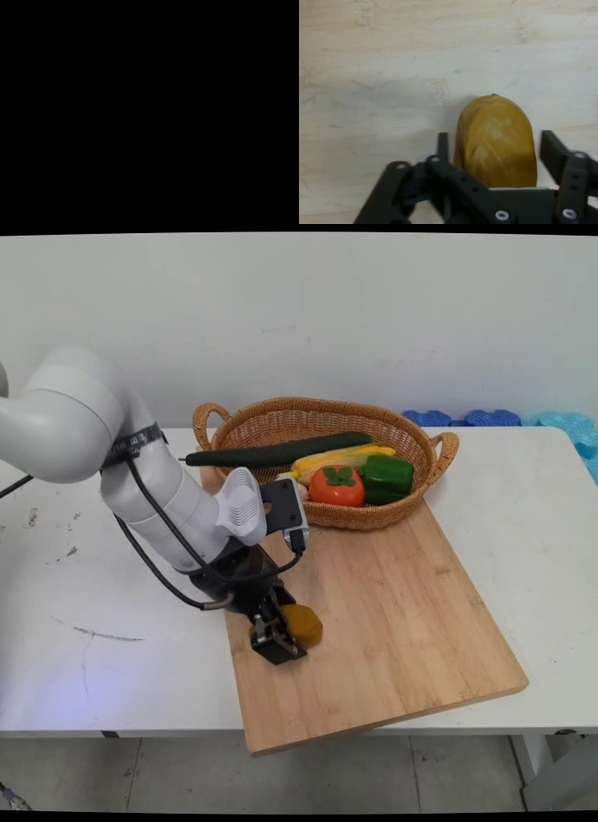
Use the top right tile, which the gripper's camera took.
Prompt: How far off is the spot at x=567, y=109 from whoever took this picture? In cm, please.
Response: 24.0 cm.

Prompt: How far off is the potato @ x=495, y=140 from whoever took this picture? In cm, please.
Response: 18.0 cm.

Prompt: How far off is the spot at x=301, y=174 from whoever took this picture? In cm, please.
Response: 22.2 cm.

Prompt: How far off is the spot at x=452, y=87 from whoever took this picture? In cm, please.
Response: 23.8 cm.

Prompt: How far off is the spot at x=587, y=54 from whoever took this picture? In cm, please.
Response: 24.7 cm.

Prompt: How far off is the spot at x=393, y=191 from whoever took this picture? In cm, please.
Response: 11.7 cm.

